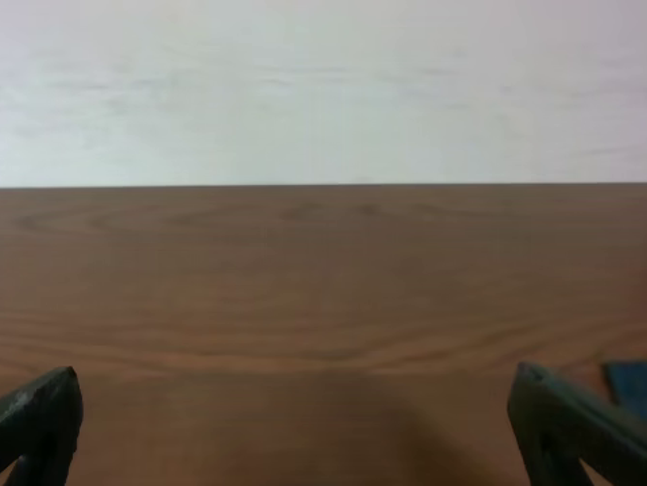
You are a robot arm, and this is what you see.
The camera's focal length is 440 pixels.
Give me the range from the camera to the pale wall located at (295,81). 0.537m
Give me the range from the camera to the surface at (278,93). 0.543m
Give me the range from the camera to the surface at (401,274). 0.437m
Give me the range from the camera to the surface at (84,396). 0.296m
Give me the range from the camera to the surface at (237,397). 0.303m
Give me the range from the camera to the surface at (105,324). 0.359m
